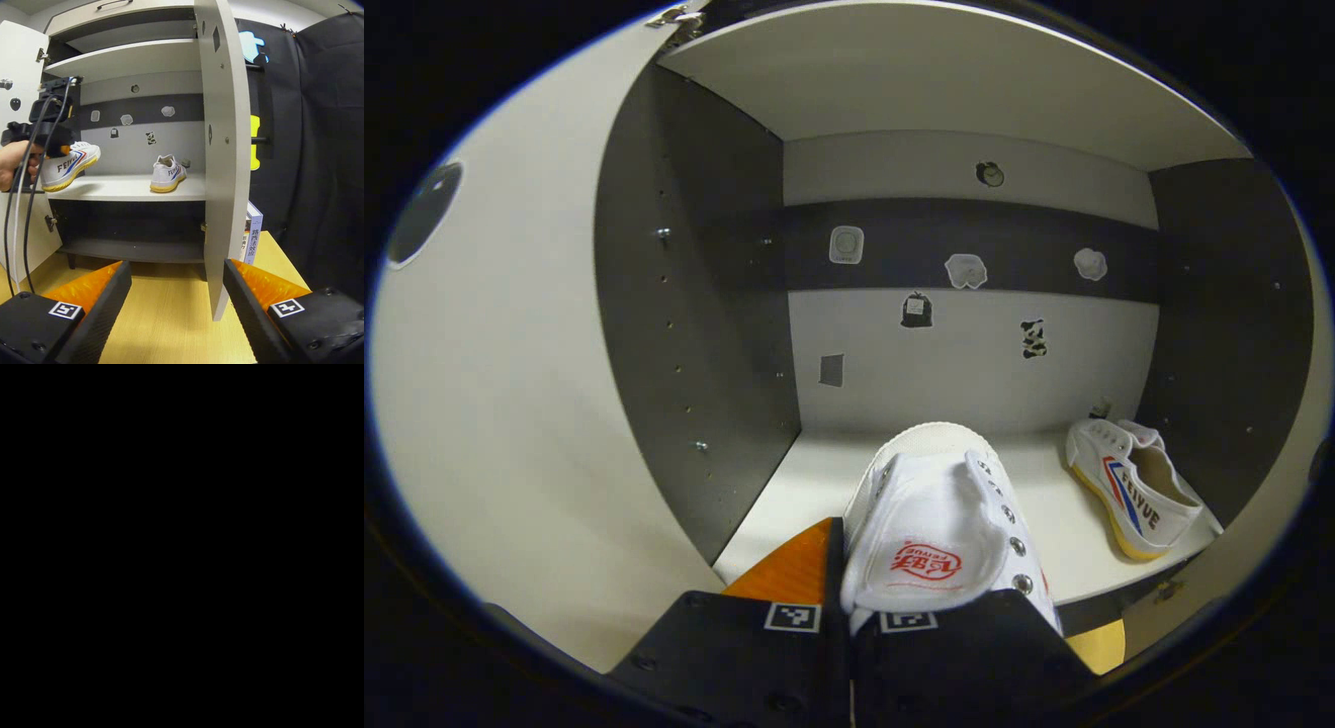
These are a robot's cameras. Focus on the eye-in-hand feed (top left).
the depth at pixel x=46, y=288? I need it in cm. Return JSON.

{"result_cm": 42.6}

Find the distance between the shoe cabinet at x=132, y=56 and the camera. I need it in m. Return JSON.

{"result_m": 0.435}

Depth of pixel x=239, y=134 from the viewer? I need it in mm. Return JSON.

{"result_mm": 162}

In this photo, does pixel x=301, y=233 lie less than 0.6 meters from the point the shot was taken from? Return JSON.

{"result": false}

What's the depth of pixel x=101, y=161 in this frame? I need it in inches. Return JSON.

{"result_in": 28.4}

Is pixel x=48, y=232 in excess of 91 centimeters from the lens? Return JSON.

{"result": false}

